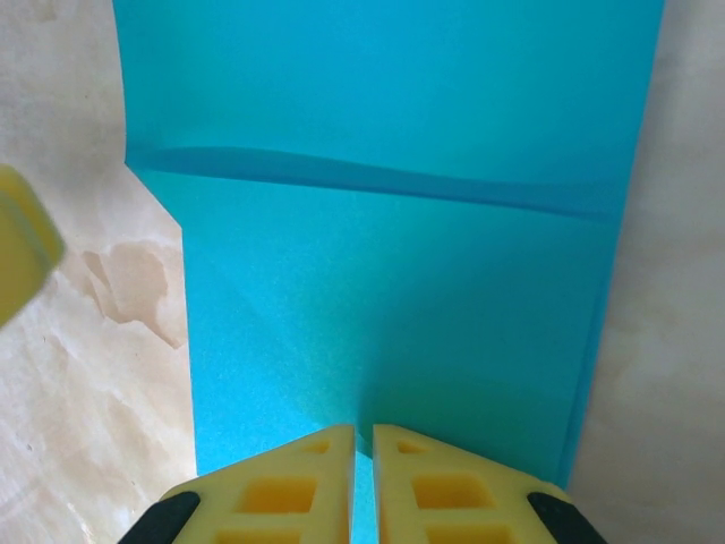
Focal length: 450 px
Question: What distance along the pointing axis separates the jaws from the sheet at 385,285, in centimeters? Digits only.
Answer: 0.6

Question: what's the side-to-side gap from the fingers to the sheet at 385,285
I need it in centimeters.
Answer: right by 0.4

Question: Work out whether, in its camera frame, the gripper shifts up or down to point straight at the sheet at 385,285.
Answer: up

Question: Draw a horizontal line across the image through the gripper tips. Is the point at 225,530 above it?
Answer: no

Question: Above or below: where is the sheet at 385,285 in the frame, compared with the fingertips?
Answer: above

